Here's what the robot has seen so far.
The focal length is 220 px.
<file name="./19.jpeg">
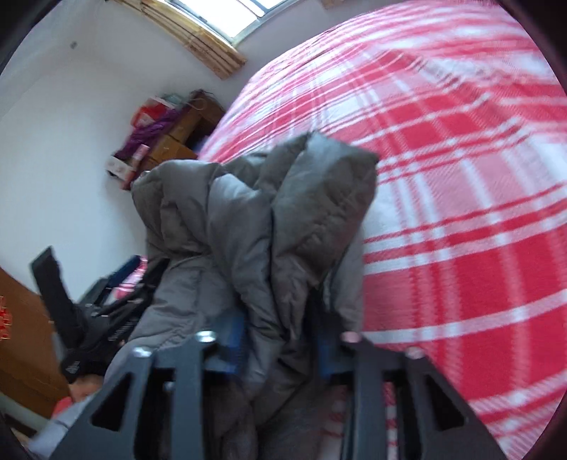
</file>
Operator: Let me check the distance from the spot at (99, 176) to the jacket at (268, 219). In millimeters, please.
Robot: Around 2144 millimeters.
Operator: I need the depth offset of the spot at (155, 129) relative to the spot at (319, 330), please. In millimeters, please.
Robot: The spot at (155, 129) is 1357 millimeters farther back.
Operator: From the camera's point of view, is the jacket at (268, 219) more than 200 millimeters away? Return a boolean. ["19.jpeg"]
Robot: False
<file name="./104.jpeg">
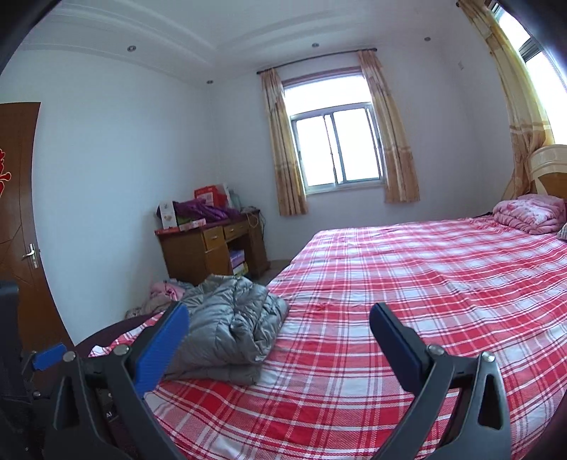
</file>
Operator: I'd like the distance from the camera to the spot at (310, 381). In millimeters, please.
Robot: It's roughly 300 millimeters from the lens.
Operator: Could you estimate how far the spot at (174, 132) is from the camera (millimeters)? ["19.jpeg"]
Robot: Maybe 1580 millimeters.
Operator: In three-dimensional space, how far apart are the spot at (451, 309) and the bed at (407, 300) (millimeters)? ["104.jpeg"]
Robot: That's roughly 129 millimeters.
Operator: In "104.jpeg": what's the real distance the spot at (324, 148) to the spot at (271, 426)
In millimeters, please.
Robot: 2551 millimeters
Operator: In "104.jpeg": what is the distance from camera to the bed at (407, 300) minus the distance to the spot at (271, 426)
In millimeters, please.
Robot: The bed at (407, 300) is farther by 253 millimeters.
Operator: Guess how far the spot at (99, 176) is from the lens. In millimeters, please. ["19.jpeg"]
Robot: Depth: 1428 millimeters.
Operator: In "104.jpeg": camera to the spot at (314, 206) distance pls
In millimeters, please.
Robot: I'd say 2433 millimeters.
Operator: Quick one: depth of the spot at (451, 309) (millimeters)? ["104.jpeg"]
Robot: I'd say 371 millimeters.
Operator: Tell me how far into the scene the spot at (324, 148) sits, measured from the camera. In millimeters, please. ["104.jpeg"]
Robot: Approximately 2317 millimeters.
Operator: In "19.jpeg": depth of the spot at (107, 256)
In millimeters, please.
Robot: 1402 millimeters or so.
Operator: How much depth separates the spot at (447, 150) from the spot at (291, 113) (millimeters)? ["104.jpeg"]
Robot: The spot at (291, 113) is 648 millimeters farther back.
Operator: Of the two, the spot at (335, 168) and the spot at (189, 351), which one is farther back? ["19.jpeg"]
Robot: Farther: the spot at (335, 168)
